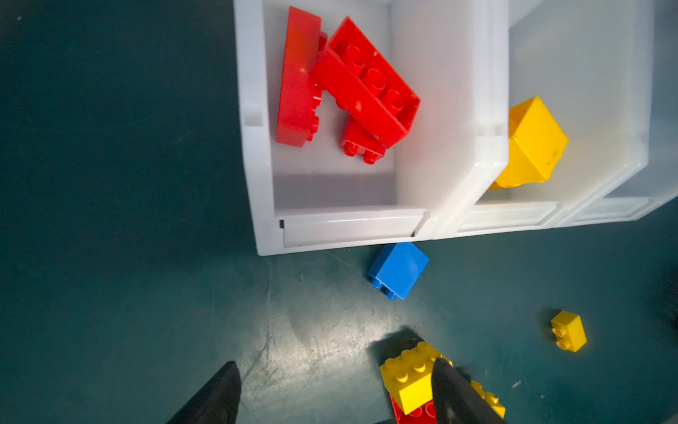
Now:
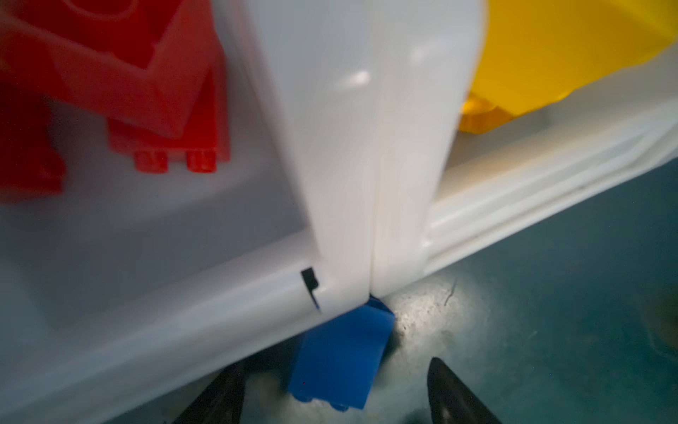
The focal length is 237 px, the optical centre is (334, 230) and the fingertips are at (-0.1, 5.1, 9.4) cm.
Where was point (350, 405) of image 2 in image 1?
[397, 294]
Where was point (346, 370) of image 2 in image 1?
[403, 274]
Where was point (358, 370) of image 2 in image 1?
[408, 276]
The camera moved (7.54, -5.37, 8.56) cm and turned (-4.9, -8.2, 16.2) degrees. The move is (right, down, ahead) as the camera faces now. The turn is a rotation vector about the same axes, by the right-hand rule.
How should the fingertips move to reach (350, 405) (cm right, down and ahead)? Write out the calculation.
Match in image 1: (397, 294)
Lens distortion: small
Without the rotation = (397, 294) rotated by (4.9, 8.2, -16.2) degrees = (447, 250)
Disparity in y = 250 − 405 = -155 px
Pixels from centre = 250 − 230 = 20 px
Depth = (focal length × move down − pixels from centre × move ahead) / disparity = (237 × (-5.37) − 20 × 8.56) / (-155) = (-1272.69 − 171.2) / (-155) = -1443.89 / (-155) = 9.3 cm
Right of the camera ≈ 0.6 cm
Down from the camera ≈ 6.3 cm
From the fingertips = (right, down, depth) − fingertips = (0.6, 6.3, 9.3) − (-0.1, 5.1, 9.4) = (0.7, 1.2, -0.1) cm
Between the fingers? maybe
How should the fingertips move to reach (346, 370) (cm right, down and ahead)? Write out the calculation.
Match in image 1: (403, 274)
Lens distortion: small
Without the rotation = (403, 274) rotated by (4.9, 8.2, -16.2) degrees = (448, 229)
Disparity in y = 229 − 370 = -141 px
Pixels from centre = 229 − 230 = -1 px
Depth = (focal length × move down − pixels from centre × move ahead) / disparity = (237 × (-5.37) − (-1) × 8.56) / (-141) = (-1272.69 − (-8.56)) / (-141) = -1264.13 / (-141) = 9.0 cm
Right of the camera ≈ 0.5 cm
Down from the camera ≈ 4.9 cm
From the fingertips = (right, down, depth) − fingertips = (0.5, 4.9, 9.0) − (-0.1, 5.1, 9.4) = (0.6, -0.2, -0.4) cm
Between the fingers? yes
